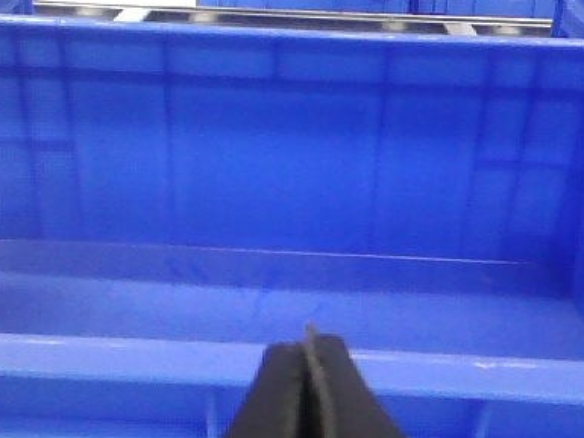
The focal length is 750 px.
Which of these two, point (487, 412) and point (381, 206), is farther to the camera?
point (381, 206)

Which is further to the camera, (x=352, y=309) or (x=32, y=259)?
(x=32, y=259)

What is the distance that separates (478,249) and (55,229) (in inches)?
11.70

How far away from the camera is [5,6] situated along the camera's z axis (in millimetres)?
688

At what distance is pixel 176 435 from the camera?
200mm

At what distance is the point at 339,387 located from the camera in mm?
96

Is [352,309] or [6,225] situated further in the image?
[6,225]

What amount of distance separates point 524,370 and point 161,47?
33.9cm

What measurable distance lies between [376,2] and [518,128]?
1060 millimetres

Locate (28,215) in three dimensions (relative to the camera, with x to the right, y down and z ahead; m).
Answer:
(-0.183, -0.002, 0.521)

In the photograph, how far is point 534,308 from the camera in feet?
1.589

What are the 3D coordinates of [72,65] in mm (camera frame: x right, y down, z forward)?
(-139, -97, 470)

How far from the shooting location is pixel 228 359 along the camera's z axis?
18.7 centimetres

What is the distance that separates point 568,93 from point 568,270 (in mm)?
119

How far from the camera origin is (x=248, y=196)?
509mm

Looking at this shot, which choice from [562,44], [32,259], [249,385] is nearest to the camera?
[249,385]

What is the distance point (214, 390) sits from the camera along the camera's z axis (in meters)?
0.189

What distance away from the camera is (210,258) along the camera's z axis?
1.711ft

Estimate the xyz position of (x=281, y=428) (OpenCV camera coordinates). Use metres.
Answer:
(-0.001, 0.024, 0.087)

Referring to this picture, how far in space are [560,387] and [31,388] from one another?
13.3cm

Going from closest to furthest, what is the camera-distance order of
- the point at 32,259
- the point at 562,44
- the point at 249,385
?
the point at 249,385
the point at 562,44
the point at 32,259

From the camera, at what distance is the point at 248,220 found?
51.8cm

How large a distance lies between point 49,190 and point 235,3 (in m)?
1.069
